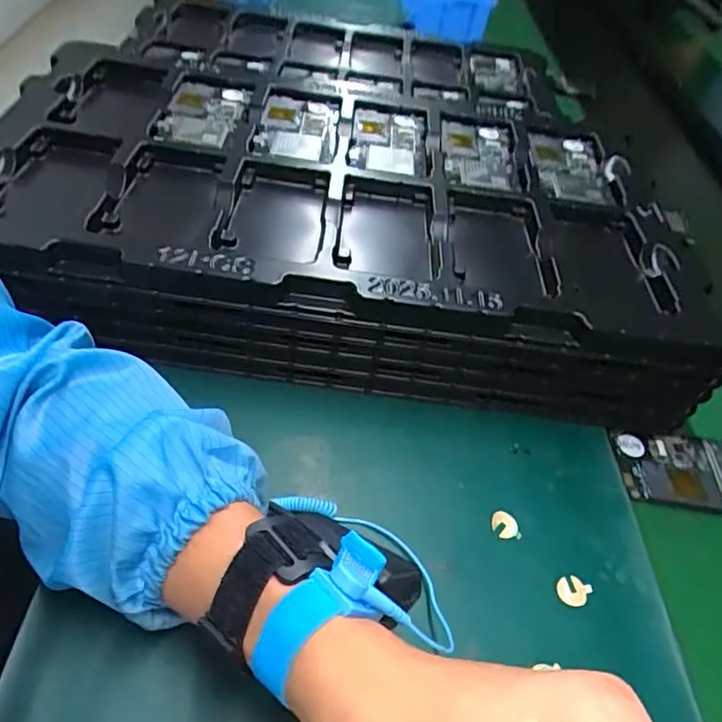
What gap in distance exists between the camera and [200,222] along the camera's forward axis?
1.288 ft

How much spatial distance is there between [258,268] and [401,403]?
14.2cm

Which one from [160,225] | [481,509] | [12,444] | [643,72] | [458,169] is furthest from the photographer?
[643,72]

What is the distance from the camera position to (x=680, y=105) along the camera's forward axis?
138.3 centimetres

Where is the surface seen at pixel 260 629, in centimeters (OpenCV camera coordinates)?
(-4.0, 10.6, 21.4)

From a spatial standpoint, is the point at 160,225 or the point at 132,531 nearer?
the point at 132,531

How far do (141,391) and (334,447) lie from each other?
136mm

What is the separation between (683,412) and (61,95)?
0.558 metres

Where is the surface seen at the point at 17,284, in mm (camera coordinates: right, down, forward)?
(-224, -49, 361)

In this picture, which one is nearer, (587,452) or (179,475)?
(179,475)

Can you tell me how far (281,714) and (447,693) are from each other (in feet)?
0.408

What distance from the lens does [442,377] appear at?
0.412m

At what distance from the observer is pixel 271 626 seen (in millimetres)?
212

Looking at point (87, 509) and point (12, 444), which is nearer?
point (87, 509)

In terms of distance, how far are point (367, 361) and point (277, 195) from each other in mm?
171

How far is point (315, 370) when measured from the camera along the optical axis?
0.413 meters

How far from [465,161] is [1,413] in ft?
1.428

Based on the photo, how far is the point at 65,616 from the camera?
267 millimetres

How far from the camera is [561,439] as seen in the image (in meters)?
0.417

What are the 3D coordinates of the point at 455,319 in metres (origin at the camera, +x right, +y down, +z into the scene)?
(0.061, -0.026, 0.380)

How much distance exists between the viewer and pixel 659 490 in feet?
1.358

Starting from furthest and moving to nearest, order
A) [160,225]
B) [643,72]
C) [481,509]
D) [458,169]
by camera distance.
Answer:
[643,72] → [458,169] → [160,225] → [481,509]

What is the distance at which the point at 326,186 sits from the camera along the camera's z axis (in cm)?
48.7
